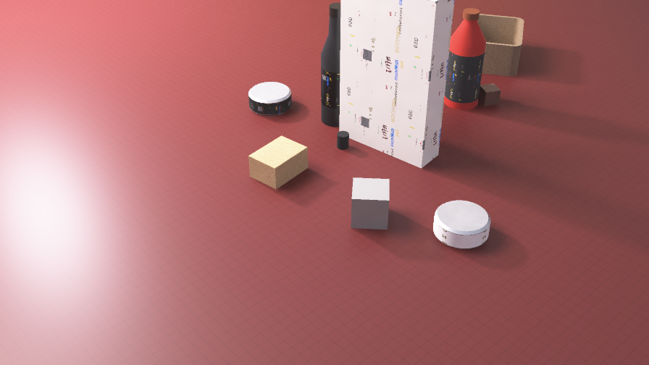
**At what distance from the camera does the bottle at (x=465, y=63) appear?
[A] 139 cm
[B] 287 cm**
A

**Report the point-to-point distance between the box at (x=278, y=161) and the cap at (x=342, y=140).
[A] 41 cm
[B] 9 cm
[C] 15 cm
[D] 25 cm**
C

**If I'm looking through this camera, how far away is the spot at pixel (x=376, y=196)?
[A] 167 cm
[B] 75 cm
[C] 112 cm
[D] 250 cm**
C

**Is the box at (x=278, y=161) or is the can at (x=270, y=98) the farther one from the camera?
[A] the can
[B] the box**
A

**From where this photo was taken, how far away is the spot at pixel (x=10, y=43)?
[A] 171 cm
[B] 292 cm**
A

